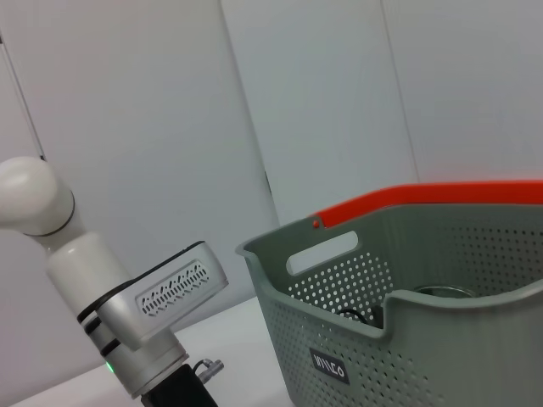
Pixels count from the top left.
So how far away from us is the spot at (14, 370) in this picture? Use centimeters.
It's 85.2 cm away.

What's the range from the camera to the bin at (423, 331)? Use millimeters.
I'd say 325 mm.

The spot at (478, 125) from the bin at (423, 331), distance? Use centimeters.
I'd say 33.0 cm.

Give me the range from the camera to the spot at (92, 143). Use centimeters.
Roughly 87.1 cm from the viewpoint.

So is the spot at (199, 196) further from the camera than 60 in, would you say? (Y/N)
N

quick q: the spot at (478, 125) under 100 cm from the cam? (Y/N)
Y

